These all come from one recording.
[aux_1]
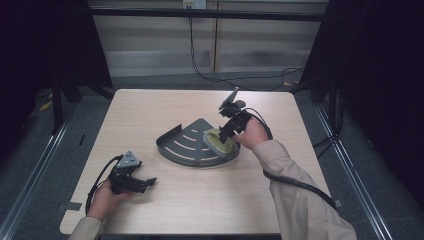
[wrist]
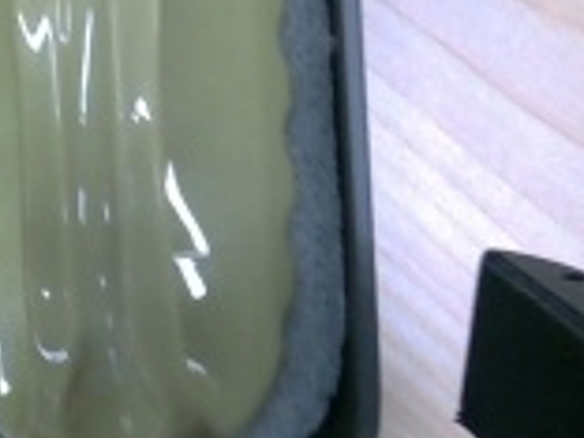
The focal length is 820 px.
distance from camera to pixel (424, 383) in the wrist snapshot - 0.180 meters
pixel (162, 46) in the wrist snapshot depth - 0.127 meters
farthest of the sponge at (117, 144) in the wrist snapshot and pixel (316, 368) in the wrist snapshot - Pixel (316, 368) in the wrist snapshot
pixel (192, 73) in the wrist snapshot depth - 0.130 meters
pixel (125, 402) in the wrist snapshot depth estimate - 0.123 meters
